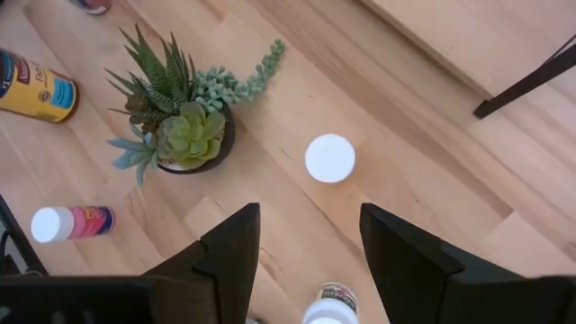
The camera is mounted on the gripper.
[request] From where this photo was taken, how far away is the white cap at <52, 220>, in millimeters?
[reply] 311 mm
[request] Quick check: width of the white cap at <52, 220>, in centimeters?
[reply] 4.3 cm
